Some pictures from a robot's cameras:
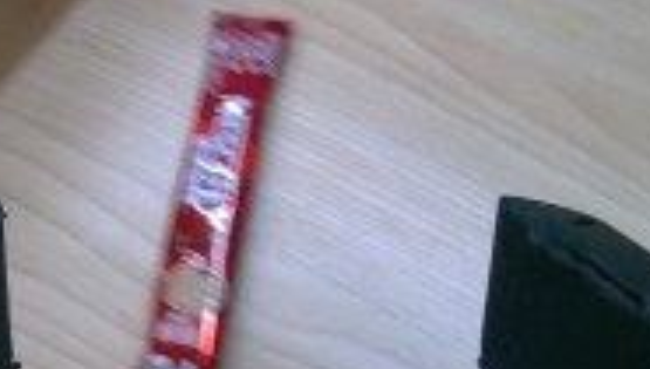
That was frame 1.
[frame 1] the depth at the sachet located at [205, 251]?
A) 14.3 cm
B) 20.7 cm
B)
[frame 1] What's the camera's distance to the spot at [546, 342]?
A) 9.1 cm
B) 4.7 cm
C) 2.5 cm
A)
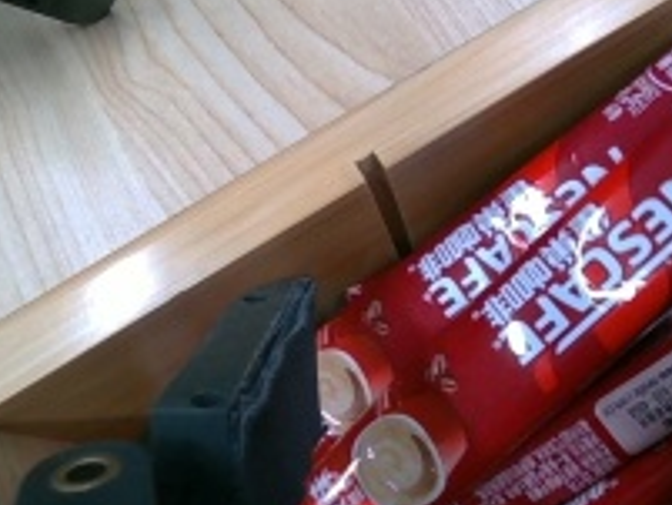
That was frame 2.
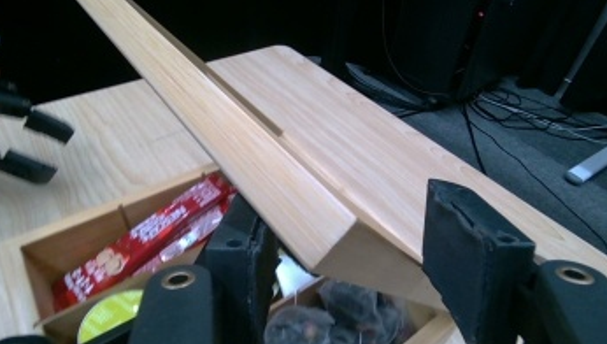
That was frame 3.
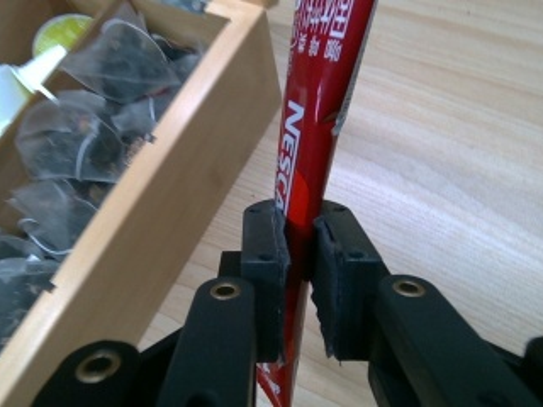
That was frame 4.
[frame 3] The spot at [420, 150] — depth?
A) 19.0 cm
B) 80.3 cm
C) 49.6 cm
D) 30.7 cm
C)
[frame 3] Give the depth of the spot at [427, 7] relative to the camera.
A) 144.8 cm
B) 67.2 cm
A)
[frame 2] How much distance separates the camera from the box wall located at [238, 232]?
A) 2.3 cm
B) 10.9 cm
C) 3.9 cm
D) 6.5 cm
B)
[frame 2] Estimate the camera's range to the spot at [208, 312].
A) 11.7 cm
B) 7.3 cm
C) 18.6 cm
A)
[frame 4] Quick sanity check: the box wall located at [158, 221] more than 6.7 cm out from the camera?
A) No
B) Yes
B)
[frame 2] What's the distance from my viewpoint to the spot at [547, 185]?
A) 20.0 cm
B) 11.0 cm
B)
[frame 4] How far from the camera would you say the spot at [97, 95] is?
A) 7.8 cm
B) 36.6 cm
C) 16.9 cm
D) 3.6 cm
C)
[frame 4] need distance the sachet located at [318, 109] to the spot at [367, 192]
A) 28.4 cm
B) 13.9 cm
B)
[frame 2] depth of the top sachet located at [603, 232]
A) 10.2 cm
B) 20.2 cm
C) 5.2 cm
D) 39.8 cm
A)
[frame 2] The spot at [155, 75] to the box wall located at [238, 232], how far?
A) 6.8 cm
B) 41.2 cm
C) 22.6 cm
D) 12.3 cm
D)
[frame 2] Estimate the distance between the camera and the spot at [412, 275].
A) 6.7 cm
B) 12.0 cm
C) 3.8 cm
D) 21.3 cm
B)
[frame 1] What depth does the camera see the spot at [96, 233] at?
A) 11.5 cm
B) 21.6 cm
B)
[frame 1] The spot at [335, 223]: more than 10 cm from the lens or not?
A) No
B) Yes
B)
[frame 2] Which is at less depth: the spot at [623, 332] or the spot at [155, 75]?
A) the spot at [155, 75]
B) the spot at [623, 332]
B)
